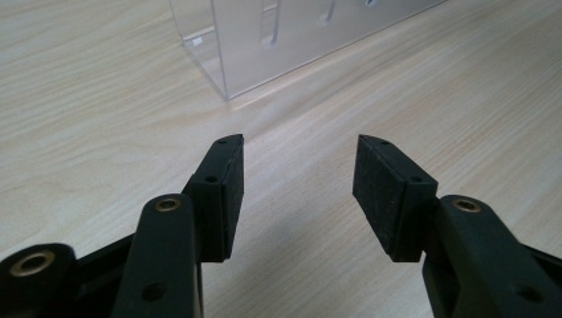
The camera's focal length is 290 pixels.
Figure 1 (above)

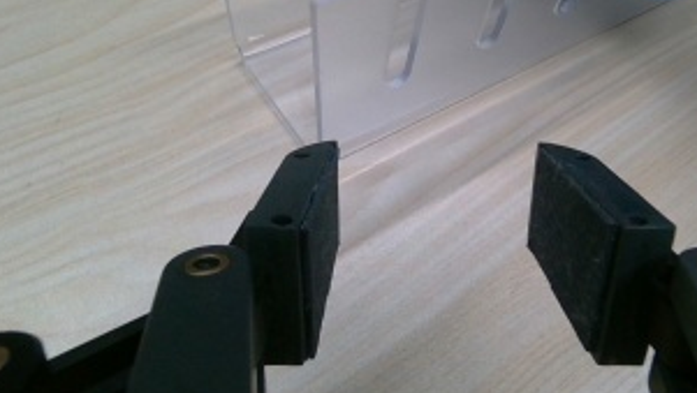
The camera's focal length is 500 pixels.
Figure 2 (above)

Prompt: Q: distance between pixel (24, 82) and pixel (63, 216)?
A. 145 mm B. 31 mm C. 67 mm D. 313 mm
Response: C. 67 mm

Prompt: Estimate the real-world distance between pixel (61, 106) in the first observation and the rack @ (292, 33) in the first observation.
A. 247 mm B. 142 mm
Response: B. 142 mm

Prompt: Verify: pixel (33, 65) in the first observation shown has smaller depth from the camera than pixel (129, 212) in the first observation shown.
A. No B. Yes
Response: A. No

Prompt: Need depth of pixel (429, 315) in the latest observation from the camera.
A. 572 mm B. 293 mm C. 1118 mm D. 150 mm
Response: D. 150 mm

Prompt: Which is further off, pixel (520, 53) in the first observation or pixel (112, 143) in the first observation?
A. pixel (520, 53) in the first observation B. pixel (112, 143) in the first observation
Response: A. pixel (520, 53) in the first observation

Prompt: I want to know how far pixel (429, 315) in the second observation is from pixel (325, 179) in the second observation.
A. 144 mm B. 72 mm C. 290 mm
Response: B. 72 mm

